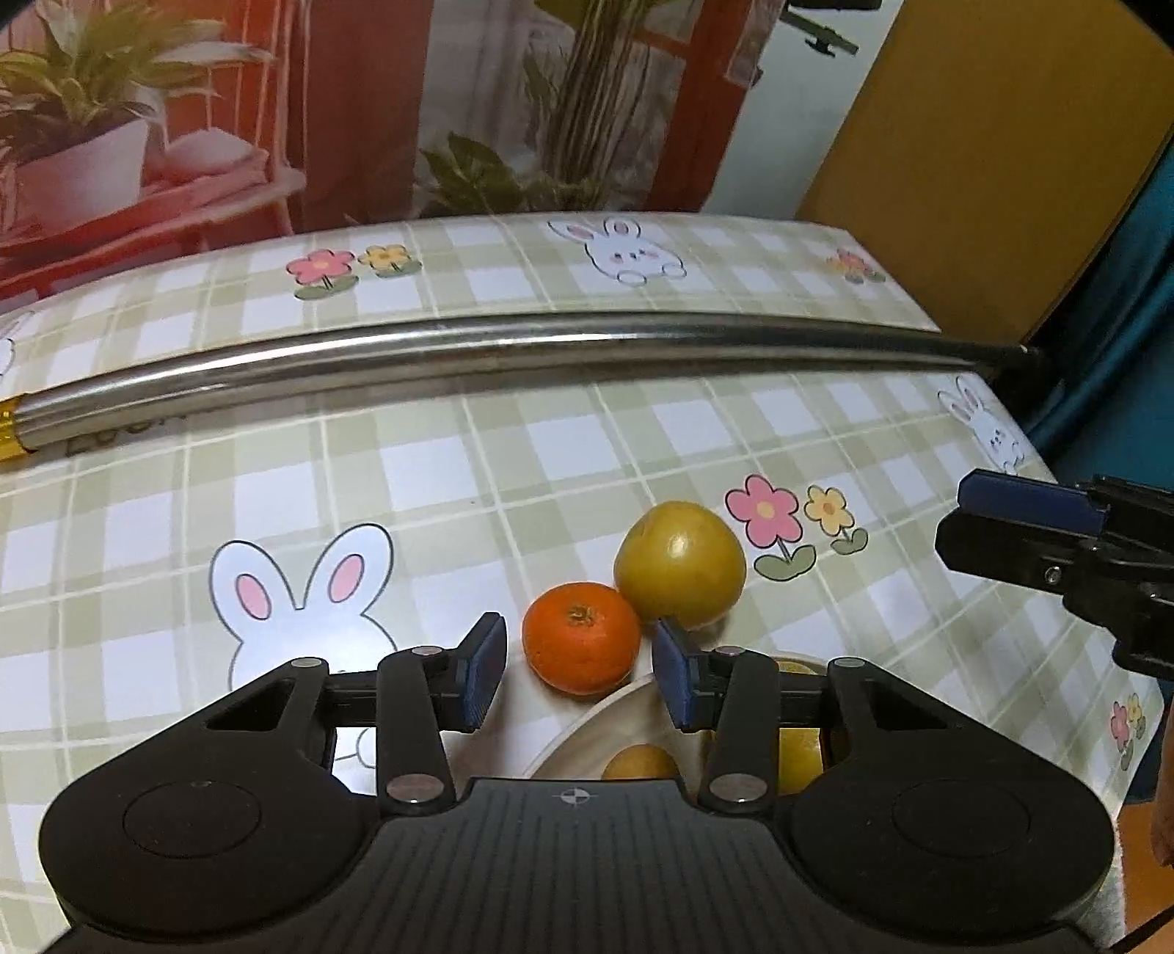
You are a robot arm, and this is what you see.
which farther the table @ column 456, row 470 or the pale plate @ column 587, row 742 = table
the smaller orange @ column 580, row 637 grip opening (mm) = 39
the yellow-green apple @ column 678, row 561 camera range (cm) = 17.7
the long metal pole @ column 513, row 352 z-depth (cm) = 24.2
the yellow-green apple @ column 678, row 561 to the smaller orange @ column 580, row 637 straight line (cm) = 4.0
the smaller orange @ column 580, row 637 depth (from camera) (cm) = 16.8
